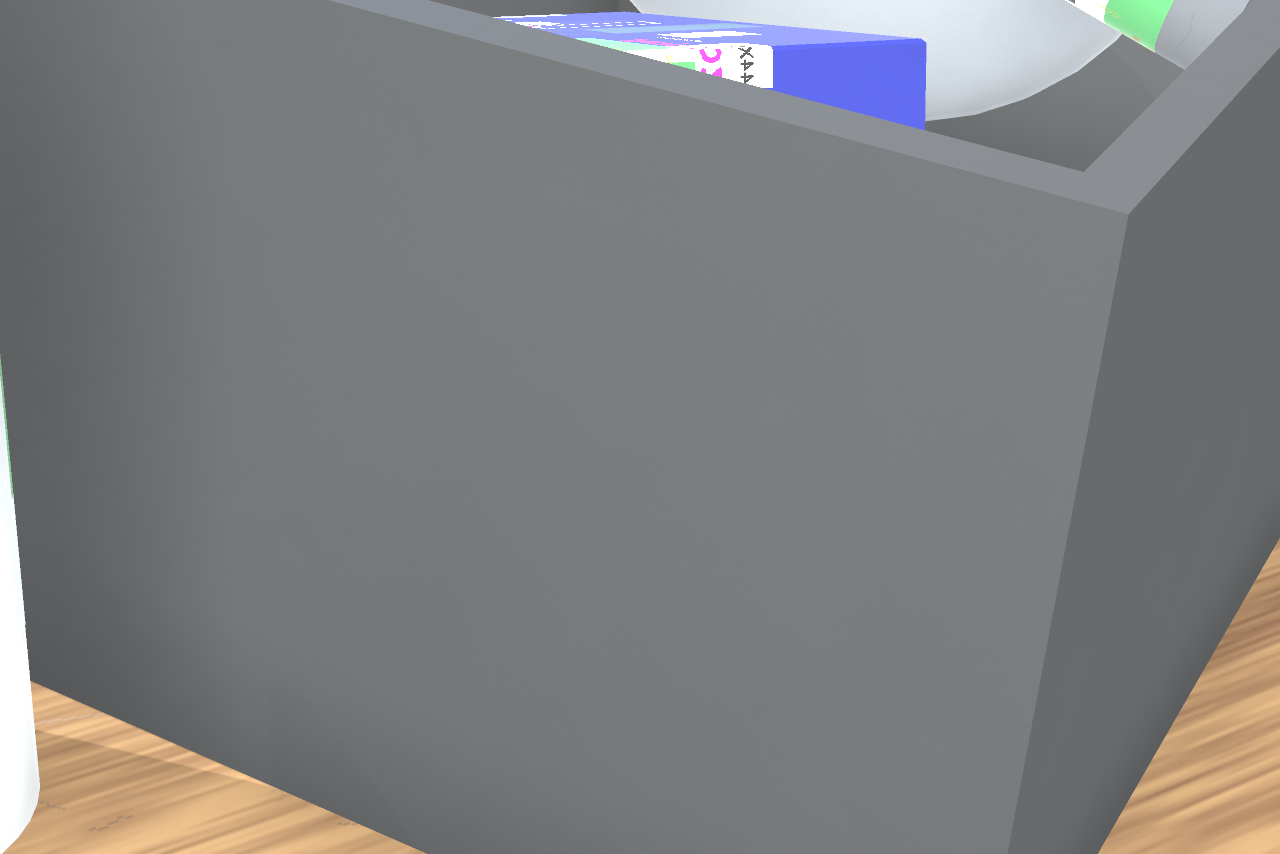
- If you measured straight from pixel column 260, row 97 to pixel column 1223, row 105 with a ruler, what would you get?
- About 157 mm
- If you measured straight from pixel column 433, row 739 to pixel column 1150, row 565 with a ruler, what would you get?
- About 137 mm
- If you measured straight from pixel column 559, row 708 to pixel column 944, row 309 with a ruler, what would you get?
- About 117 mm
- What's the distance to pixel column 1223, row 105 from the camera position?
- About 350 mm
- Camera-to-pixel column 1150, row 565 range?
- About 411 mm
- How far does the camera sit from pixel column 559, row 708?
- About 408 mm
